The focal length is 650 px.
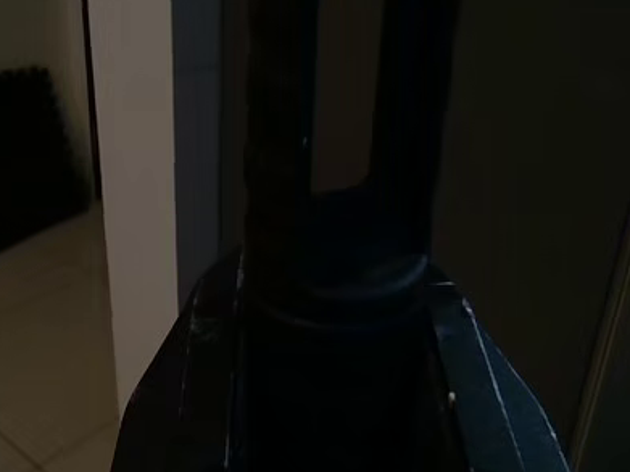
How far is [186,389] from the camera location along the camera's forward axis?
0.070 metres

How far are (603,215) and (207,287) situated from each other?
0.524 meters

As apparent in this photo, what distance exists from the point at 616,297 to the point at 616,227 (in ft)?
0.197

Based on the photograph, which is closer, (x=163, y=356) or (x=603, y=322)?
(x=163, y=356)

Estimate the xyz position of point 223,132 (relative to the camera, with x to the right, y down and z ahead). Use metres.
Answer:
(-0.115, -0.129, 0.792)

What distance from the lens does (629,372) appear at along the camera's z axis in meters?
0.576

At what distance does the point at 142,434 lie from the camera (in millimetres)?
66

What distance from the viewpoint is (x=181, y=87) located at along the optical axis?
28.45 inches

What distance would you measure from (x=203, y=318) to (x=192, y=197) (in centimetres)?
73.2

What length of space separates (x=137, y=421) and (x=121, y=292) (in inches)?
34.41

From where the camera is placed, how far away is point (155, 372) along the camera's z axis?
0.237 feet

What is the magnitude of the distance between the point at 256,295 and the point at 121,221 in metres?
0.813

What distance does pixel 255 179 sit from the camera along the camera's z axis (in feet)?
0.220

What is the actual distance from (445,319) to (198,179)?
0.739m

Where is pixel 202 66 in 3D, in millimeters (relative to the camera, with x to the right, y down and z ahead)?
(-132, -198, 734)

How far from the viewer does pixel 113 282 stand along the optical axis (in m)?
0.902

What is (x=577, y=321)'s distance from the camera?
1.908ft

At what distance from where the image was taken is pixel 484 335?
0.077 m

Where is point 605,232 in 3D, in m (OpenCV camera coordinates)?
(0.237, -0.004, 0.547)
